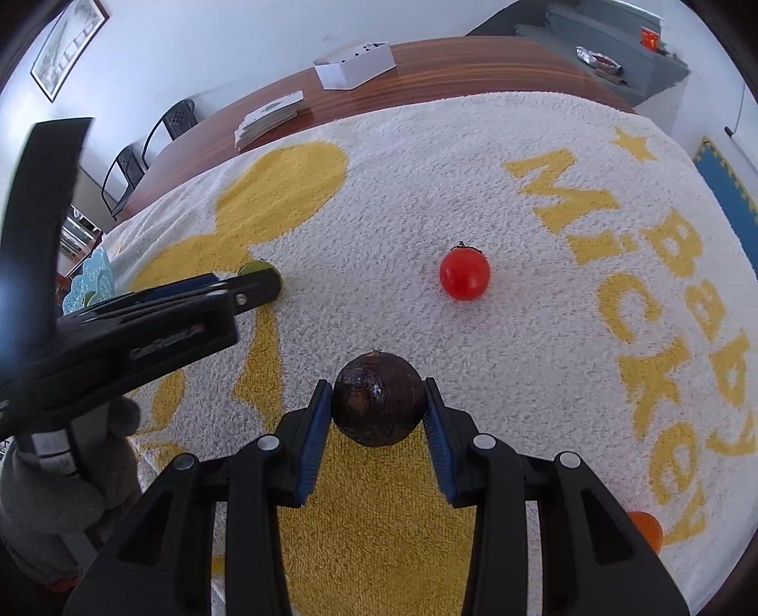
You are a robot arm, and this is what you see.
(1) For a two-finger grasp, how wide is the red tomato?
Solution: 27 millimeters.
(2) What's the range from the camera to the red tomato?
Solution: 137 millimeters.
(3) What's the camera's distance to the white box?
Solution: 310 millimeters.
